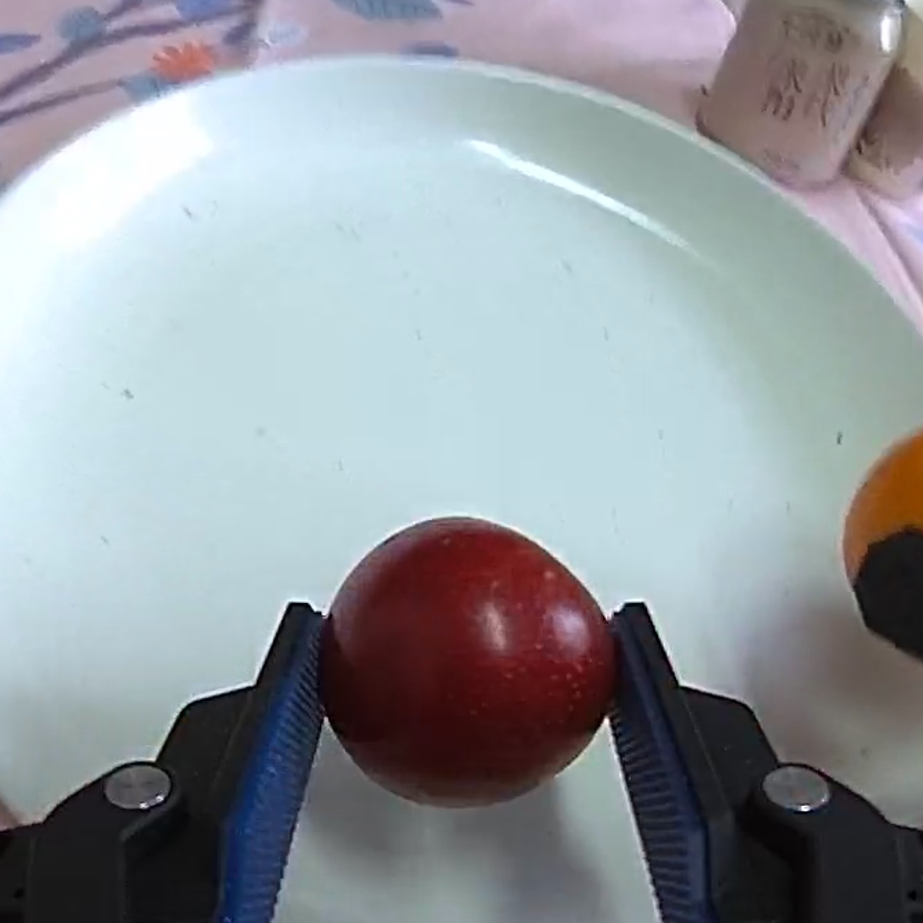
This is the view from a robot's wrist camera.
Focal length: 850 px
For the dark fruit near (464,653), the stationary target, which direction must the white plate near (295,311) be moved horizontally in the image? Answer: Right.
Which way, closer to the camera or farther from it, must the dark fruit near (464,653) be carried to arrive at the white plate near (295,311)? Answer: Farther.
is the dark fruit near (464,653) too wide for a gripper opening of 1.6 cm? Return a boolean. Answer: True
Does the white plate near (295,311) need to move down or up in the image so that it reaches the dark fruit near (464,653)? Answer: Down.
